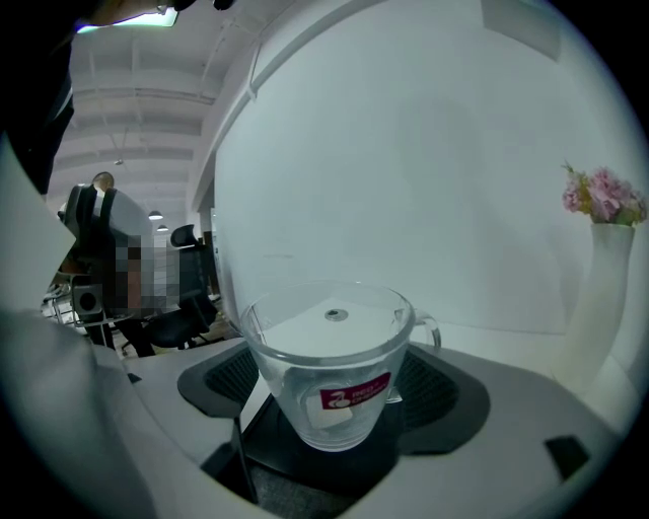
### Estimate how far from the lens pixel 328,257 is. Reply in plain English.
It's about 51.9 centimeters away.

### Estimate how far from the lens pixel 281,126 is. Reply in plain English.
It's about 57.4 centimeters away.

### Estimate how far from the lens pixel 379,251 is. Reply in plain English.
It's about 39.9 centimeters away.

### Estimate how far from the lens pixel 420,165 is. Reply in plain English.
It's about 29.2 centimeters away.

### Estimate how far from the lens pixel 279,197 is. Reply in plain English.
It's about 64.5 centimeters away.

